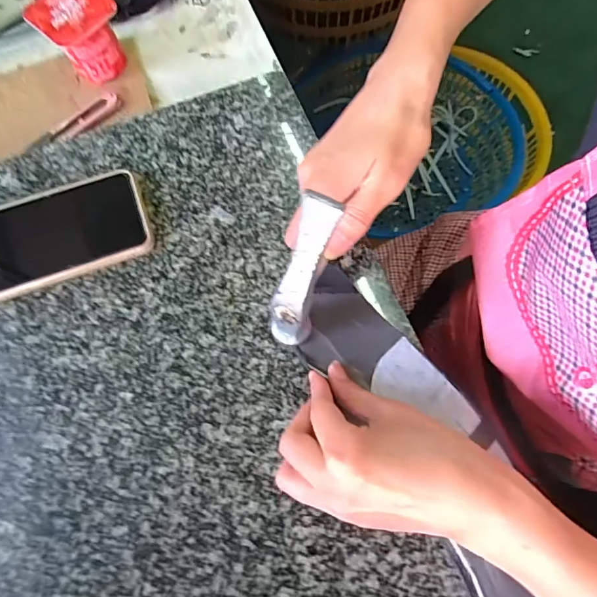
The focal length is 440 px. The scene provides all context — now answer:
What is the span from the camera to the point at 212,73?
16.99 inches

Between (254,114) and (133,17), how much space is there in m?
0.18

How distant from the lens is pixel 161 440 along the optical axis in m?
0.32

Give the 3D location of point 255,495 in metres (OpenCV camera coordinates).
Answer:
(-0.030, 0.135, 0.311)

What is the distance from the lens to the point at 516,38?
133.0 cm

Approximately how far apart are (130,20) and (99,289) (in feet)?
0.95

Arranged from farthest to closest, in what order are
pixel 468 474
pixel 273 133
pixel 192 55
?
pixel 192 55
pixel 273 133
pixel 468 474

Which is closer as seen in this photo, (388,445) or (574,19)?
(388,445)

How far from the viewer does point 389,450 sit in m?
0.25

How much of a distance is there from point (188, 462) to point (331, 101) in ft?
3.13

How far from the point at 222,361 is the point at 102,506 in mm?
126

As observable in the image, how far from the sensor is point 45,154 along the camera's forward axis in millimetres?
385

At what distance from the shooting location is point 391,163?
0.889 ft

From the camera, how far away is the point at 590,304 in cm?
24.5

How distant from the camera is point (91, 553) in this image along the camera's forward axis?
0.30m

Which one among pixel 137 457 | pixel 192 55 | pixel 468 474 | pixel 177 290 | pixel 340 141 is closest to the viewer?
pixel 468 474

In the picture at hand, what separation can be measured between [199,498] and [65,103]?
377 millimetres

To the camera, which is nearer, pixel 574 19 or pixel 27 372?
pixel 27 372

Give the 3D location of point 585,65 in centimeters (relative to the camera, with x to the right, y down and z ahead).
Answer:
(91.7, -74.6, 139.3)

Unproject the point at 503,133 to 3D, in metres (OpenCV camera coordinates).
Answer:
(0.490, -0.397, 1.051)

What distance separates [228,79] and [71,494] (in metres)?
0.38

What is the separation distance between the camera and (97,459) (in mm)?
317

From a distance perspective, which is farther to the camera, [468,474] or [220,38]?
[220,38]
